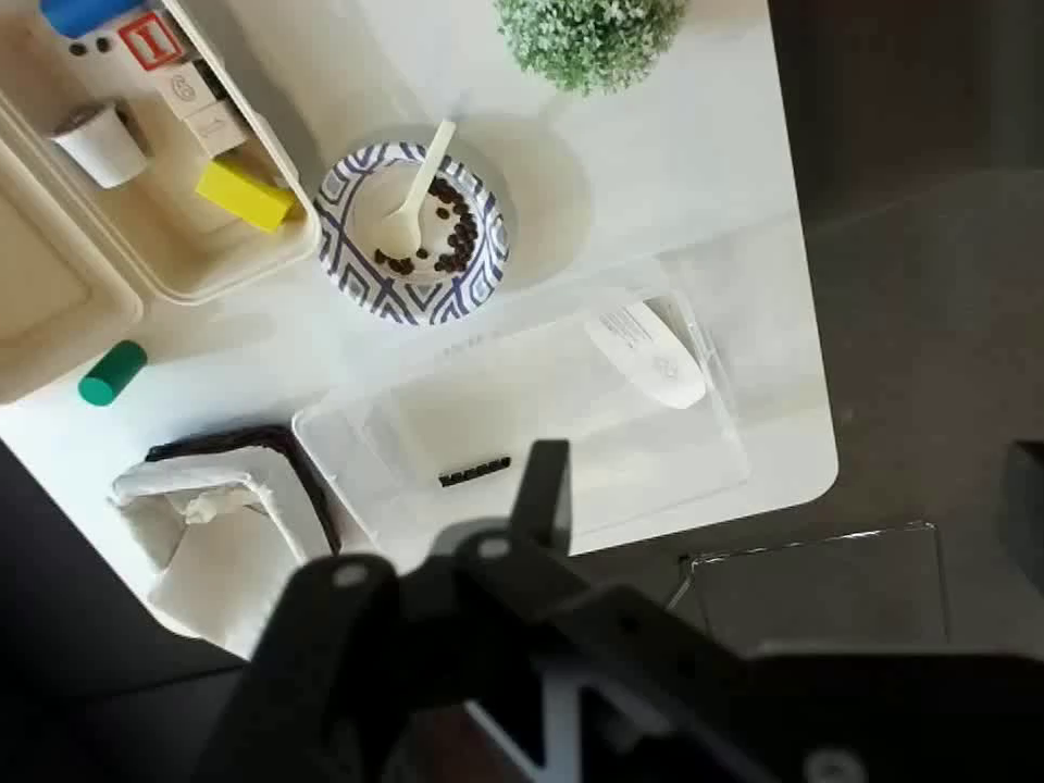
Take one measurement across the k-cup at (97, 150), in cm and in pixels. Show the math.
Physical span: about 4.3 cm
Edges: (81, 167), (124, 124)
Apparent span = sqrt((124 - 81)^2 + (167 - 124)^2) = 61 px
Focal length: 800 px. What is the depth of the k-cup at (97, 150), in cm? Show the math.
Depth = focal length * physical span / apparent span = 800 * 4.3 / 61 = 56.4 cm
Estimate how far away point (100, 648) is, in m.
2.107
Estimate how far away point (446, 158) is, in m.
0.599
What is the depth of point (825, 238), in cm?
155.4
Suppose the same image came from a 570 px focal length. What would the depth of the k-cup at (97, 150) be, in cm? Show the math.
Depth = focal length * physical span / apparent span = 570 * 4.3 / 61 = 40.2 cm
